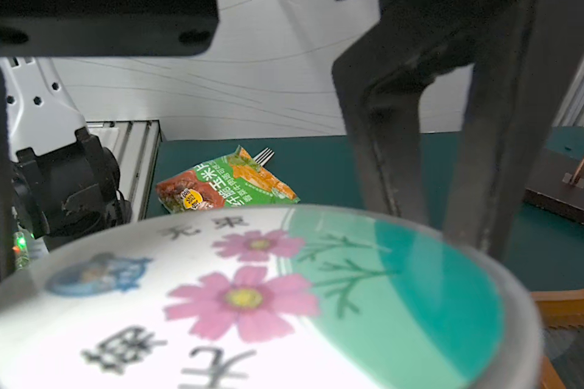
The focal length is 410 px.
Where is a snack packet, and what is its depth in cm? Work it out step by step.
Position in the image: (230, 180)
Edges: (157, 184), (273, 174)
Apparent size = √((273 − 157)² + (184 − 174)²) = 116 px
Physical size ≈ 16.0 cm
Depth = focal length × physical size ÷ apparent size = 410 × 16.0 ÷ 116 = 56.6 cm
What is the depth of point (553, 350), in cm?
39.4
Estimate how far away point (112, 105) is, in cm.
67.0
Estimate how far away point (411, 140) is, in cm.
12.4
